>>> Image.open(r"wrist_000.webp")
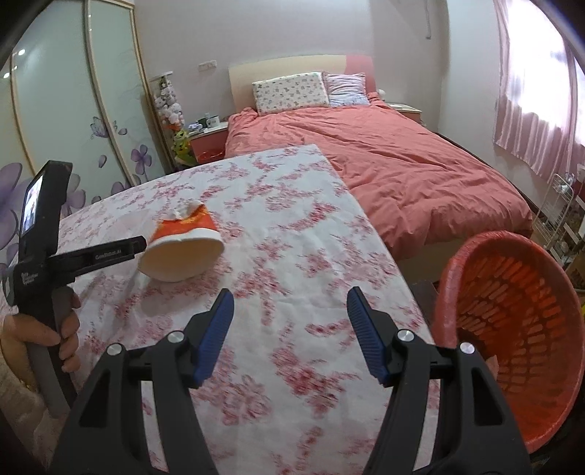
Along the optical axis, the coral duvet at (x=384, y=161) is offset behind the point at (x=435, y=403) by 82 centimetres.
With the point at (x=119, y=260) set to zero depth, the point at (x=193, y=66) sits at 143 centimetres.
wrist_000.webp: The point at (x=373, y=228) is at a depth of 23 centimetres.
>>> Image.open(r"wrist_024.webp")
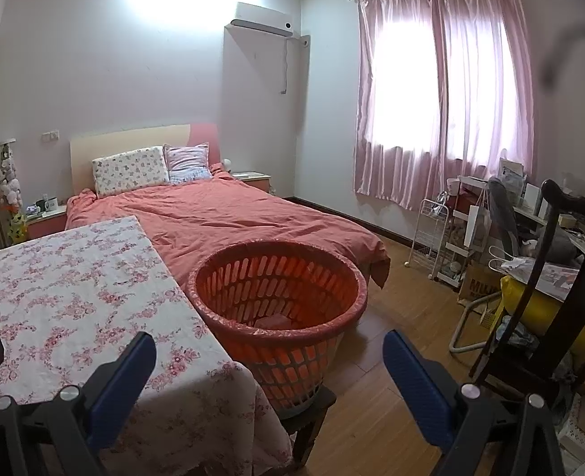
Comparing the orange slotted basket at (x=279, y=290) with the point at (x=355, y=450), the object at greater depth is the point at (x=355, y=450).
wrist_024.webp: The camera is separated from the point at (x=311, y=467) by 68 centimetres.
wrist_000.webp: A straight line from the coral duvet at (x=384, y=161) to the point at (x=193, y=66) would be 208 centimetres long.
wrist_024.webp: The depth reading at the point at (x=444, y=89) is 182 centimetres.
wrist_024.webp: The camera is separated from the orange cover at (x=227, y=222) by 141 centimetres.
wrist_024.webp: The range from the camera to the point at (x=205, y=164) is 249 centimetres.
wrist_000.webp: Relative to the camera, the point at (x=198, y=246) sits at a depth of 19 centimetres.
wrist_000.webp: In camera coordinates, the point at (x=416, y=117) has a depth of 191 centimetres.
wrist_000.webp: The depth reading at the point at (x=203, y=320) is 9 centimetres.
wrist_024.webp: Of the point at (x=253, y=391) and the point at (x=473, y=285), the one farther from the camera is the point at (x=473, y=285).
